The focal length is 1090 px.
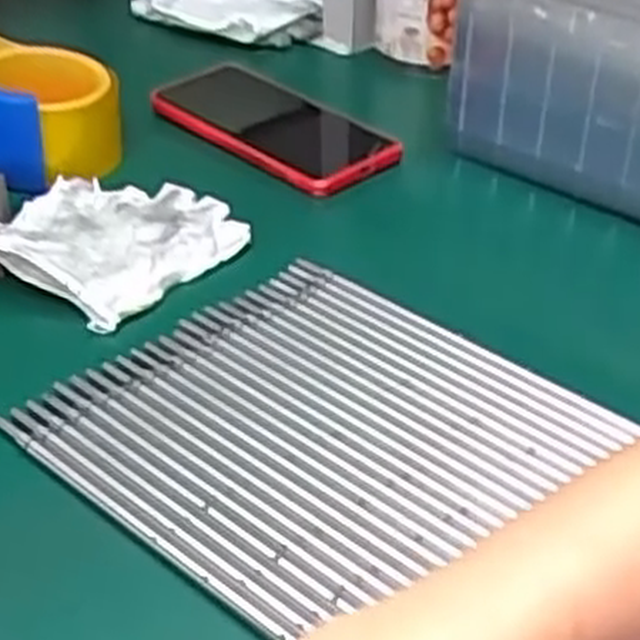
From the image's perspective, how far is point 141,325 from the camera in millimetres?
532

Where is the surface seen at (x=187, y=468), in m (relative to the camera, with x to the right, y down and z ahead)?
(-0.054, 0.061, 0.444)

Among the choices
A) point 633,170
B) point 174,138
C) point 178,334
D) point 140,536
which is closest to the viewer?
point 140,536

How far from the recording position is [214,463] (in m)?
0.445

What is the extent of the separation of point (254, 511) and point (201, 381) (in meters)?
0.084

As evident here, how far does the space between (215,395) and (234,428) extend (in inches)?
0.93

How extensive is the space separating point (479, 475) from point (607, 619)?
0.148 m

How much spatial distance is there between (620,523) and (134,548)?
0.624 feet

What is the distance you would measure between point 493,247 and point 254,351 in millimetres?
193

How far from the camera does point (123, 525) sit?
42.1 cm

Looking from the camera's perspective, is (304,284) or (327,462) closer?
(327,462)

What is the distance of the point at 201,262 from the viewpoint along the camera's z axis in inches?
22.42

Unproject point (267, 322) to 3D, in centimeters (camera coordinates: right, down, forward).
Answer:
(-2.5, 0.2, 52.7)

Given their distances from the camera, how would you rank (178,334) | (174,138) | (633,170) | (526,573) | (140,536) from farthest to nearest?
1. (174,138)
2. (633,170)
3. (178,334)
4. (140,536)
5. (526,573)

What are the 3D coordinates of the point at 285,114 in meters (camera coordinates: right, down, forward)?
(-0.024, -0.141, 0.759)

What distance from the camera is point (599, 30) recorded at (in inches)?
23.18

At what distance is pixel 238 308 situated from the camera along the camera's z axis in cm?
53.7

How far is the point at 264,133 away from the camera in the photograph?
0.787m

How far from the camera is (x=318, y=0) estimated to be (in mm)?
831

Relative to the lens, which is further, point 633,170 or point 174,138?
point 174,138

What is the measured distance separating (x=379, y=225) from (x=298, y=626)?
314mm

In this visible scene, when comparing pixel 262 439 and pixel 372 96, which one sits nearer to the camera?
pixel 262 439

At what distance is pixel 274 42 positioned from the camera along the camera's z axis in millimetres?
795
